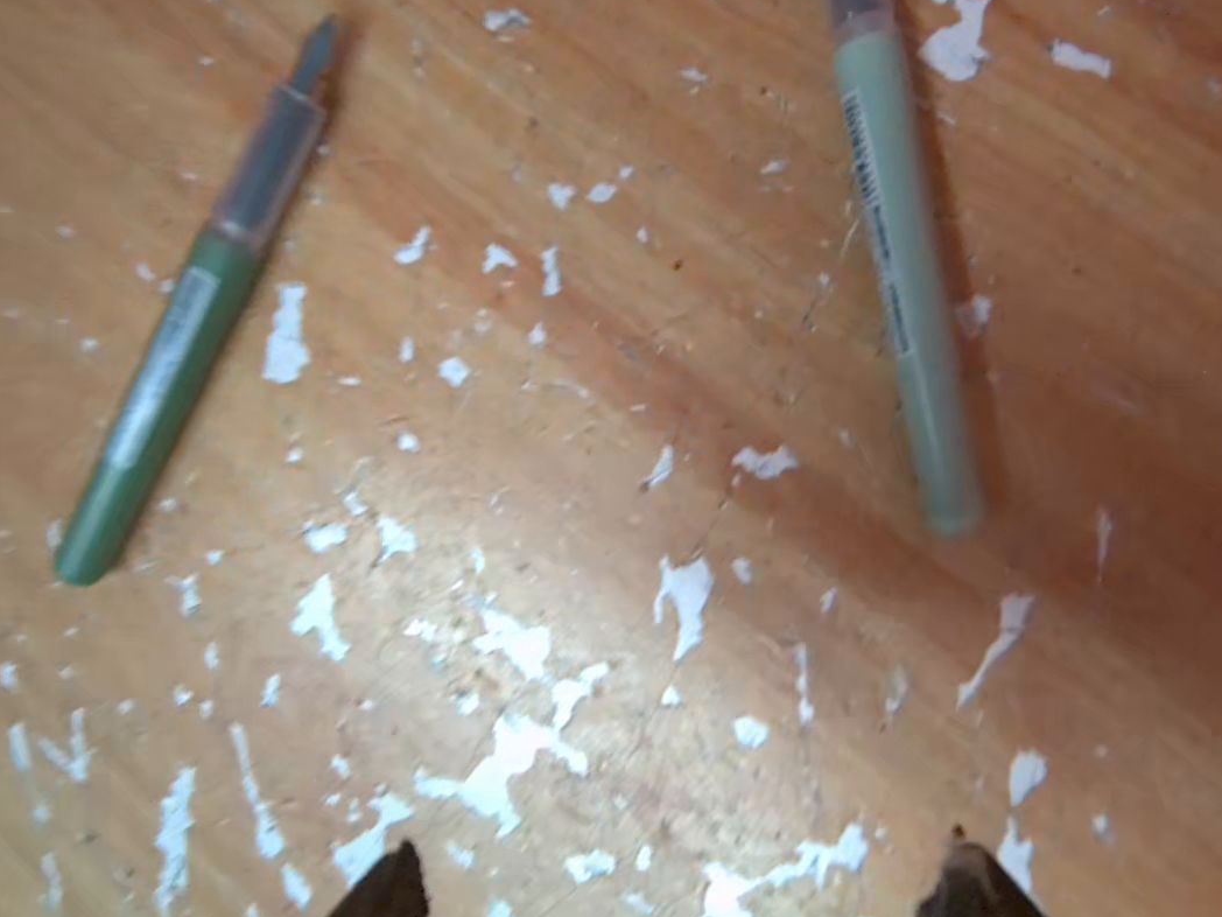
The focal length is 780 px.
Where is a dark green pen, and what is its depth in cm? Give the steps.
Position in the image: (213, 281)
Opposite edges: (69, 582), (335, 34)
Span in pixels = √((335 − 69)² + (582 − 34)²) = 609 px
Physical span ≈ 12.2 cm
Distance from the camera = focal length × physical span ÷ span in pixels = 780 × 12.2 ÷ 609 = 15.6 cm
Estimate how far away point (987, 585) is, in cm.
14.4
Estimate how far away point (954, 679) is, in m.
0.146
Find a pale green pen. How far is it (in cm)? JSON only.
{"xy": [866, 39], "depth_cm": 12.7}
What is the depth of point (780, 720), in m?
0.153
